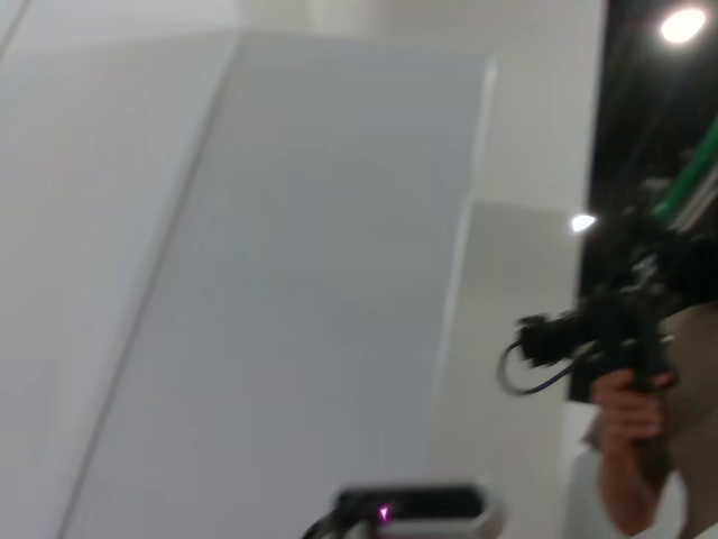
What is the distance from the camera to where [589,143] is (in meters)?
2.073

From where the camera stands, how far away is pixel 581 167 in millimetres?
2036

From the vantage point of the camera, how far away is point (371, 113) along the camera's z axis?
3.155 feet

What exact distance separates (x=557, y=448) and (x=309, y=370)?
3.693ft

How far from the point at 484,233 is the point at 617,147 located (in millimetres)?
2821

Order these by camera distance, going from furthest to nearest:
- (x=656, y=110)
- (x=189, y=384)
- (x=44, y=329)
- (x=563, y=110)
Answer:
(x=656, y=110) > (x=563, y=110) > (x=189, y=384) > (x=44, y=329)

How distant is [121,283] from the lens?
30.71 inches

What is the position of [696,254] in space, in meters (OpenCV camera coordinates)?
(0.579, -0.031, 1.160)

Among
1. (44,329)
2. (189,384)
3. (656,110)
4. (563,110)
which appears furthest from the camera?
(656,110)

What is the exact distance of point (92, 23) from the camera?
26.33 inches

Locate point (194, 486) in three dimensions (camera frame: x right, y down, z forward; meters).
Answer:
(-0.169, 0.232, 0.744)

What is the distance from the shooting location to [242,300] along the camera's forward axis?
0.834 meters

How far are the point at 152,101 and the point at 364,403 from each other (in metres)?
0.426

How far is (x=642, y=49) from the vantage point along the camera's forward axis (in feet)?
12.200

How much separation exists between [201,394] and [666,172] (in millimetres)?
4295

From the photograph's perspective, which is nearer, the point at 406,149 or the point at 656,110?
the point at 406,149

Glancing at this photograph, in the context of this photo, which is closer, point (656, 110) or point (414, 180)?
point (414, 180)

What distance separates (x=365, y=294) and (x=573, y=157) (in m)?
1.431

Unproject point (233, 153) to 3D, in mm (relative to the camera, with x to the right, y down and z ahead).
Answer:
(-161, -163, 938)

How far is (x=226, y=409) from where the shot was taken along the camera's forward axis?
0.776 metres

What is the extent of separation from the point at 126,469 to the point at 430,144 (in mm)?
557

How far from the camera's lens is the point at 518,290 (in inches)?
74.43

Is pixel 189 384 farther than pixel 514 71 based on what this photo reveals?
No
